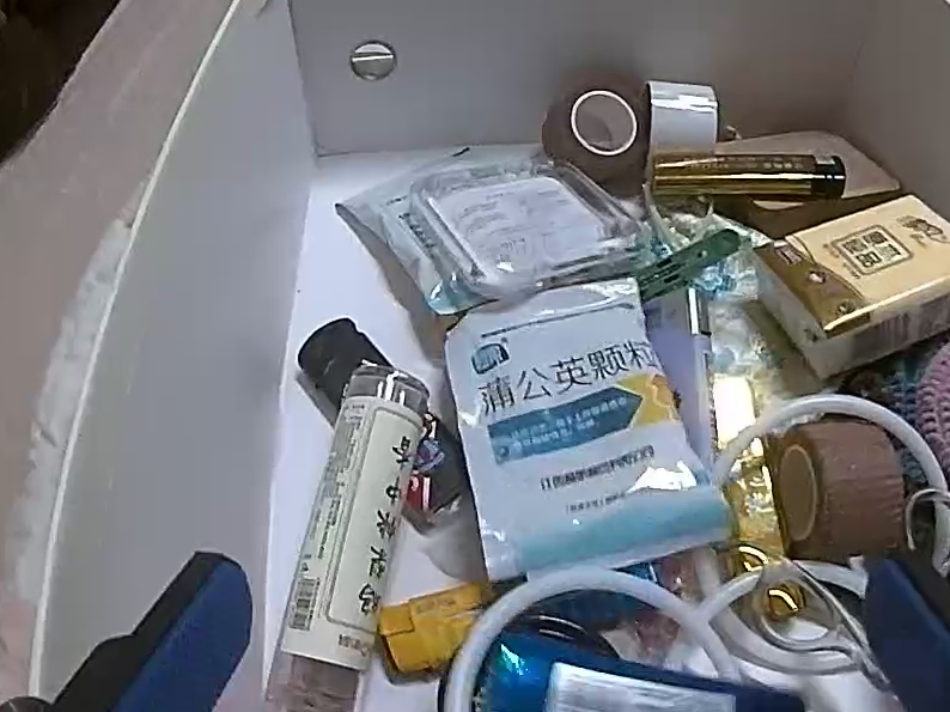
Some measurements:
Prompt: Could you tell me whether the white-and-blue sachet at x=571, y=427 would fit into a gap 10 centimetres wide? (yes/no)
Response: Yes.

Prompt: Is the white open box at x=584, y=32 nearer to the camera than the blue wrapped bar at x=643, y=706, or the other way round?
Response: The blue wrapped bar.

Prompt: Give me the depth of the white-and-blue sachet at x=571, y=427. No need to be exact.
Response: 21 centimetres.

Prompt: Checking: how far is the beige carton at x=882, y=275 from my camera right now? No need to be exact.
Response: 22 centimetres.

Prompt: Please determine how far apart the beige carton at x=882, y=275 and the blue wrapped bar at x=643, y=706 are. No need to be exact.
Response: 15 centimetres.

